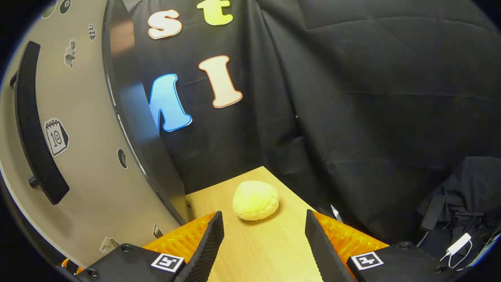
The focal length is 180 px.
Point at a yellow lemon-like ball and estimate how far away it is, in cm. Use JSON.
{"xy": [255, 204], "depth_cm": 55.5}
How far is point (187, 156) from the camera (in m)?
0.82
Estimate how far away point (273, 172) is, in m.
1.04
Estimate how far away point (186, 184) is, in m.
0.83
